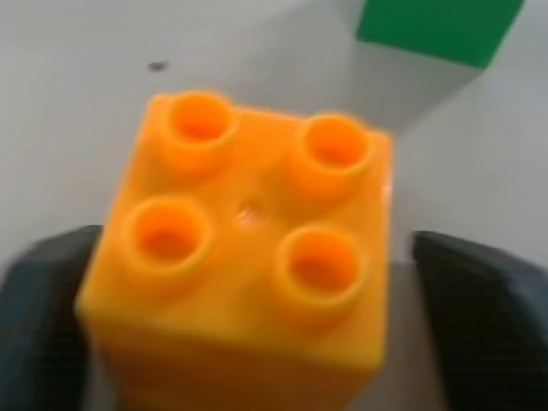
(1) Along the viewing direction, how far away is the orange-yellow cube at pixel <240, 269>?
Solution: The estimated depth of the orange-yellow cube at pixel <240, 269> from the camera is 7.0 centimetres.
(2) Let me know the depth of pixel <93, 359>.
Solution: The range from the camera to pixel <93, 359> is 8.9 centimetres.
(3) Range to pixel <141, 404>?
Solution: From the look of it, pixel <141, 404> is 8.5 centimetres from the camera.
